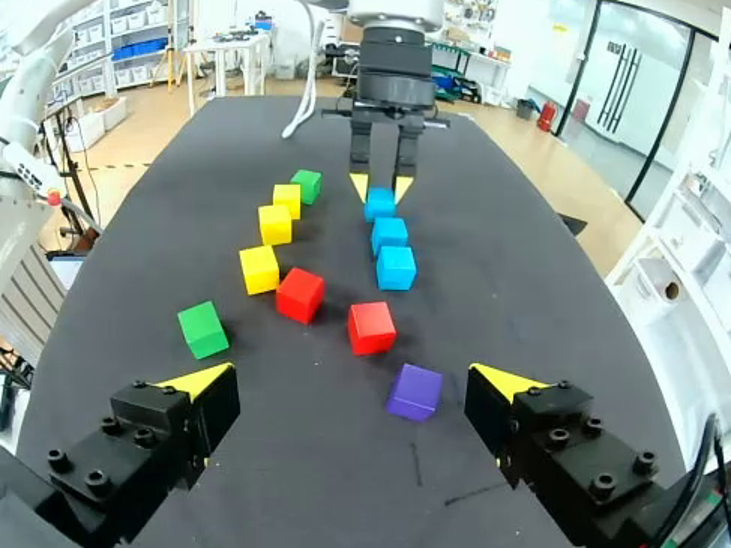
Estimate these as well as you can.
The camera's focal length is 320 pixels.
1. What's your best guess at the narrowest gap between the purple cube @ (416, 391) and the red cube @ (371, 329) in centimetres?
2.7 cm.
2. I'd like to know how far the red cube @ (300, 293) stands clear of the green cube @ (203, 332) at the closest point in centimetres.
5.1 cm.
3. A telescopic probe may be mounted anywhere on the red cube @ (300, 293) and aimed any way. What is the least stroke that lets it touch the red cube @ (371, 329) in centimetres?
2.8 cm.
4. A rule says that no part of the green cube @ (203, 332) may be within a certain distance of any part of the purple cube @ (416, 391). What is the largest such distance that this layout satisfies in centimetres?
12.6 cm.
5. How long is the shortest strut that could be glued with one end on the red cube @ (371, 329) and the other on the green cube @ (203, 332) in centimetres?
9.6 cm.
